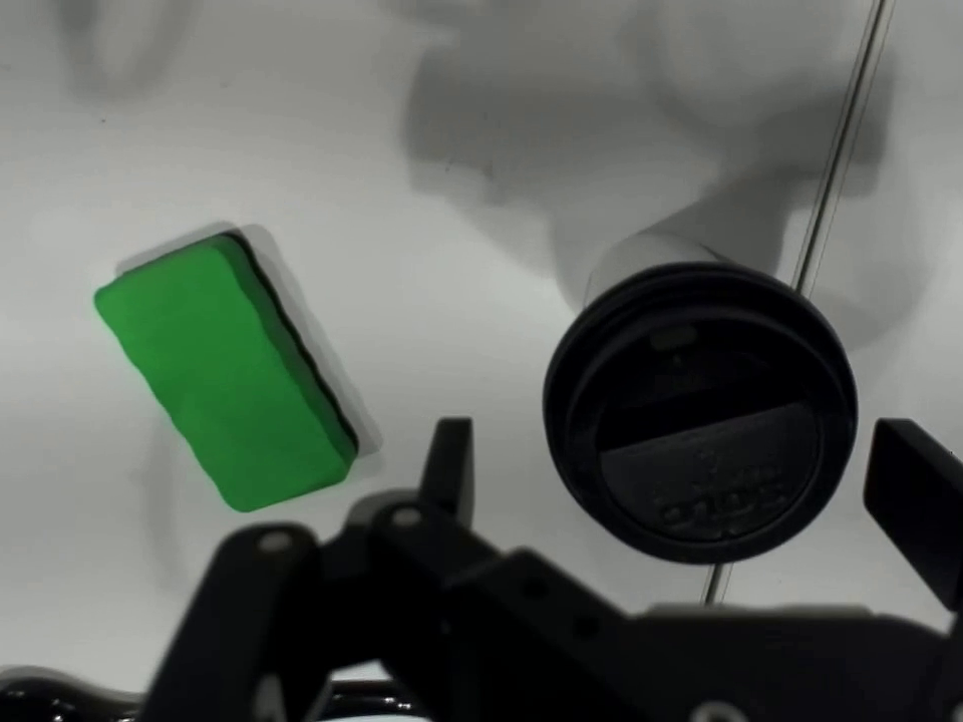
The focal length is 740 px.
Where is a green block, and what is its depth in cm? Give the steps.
Position in the image: (228, 375)
Endpoints: (160, 257), (298, 496)
Apparent size = √((298 − 160)² + (496 − 257)²) = 276 px
Actual size ≈ 10.4 cm
Distance from the camera = focal length × actual size / apparent size = 740 × 10.4 / 276 = 27.9 cm
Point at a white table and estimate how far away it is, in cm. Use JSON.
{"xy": [443, 331], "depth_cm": 28.5}
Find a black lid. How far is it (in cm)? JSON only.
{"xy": [699, 472], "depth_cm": 17.9}
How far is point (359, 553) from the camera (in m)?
0.113
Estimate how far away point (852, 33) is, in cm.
23.8
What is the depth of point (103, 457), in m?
0.314
